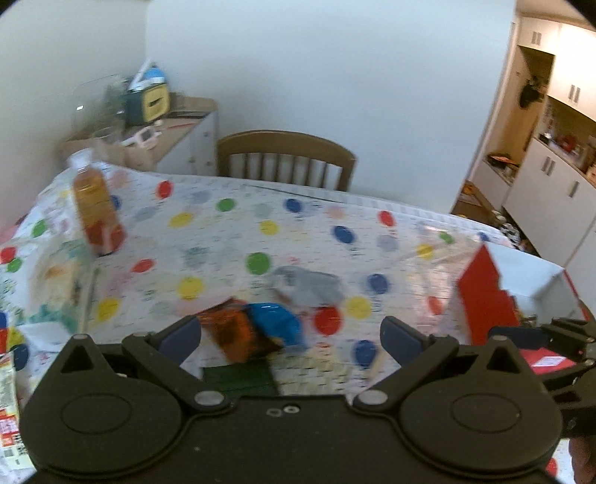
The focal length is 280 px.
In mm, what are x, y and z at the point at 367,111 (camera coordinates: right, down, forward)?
(320, -615, 1059)

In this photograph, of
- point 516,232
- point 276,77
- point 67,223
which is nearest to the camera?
point 67,223

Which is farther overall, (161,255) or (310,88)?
(310,88)

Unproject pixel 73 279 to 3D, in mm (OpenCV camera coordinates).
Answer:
(-297, 34, 287)

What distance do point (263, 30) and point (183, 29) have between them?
34.2cm

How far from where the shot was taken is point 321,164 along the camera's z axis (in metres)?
0.89

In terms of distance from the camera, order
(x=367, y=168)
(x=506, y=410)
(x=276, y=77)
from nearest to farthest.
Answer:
(x=506, y=410) → (x=276, y=77) → (x=367, y=168)

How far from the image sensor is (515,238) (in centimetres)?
189.1

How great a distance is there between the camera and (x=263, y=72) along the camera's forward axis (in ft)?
3.15

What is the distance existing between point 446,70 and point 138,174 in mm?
1231

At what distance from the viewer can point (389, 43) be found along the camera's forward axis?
2.733ft

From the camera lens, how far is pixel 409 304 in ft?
1.38

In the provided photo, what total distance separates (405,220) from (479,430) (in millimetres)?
607

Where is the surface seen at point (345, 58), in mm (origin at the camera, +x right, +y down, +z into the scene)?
(209, -789, 904)

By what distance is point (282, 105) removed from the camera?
105.9 centimetres

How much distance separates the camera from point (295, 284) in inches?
15.68

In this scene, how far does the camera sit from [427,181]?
1.27 meters

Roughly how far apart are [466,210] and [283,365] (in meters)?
2.65

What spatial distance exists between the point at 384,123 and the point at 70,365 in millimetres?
1289

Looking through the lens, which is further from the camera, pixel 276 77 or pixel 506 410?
pixel 276 77

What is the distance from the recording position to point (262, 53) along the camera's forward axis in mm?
900

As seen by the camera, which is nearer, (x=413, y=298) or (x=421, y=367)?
(x=421, y=367)

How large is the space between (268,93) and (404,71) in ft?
1.93
